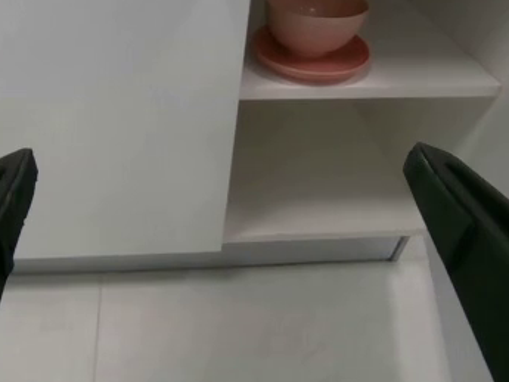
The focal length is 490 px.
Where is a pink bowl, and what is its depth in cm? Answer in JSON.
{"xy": [304, 25], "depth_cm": 65.1}
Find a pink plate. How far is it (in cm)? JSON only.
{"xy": [331, 68], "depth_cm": 66.7}
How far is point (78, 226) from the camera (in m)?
0.750
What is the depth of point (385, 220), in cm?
86.8
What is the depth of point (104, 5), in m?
0.538
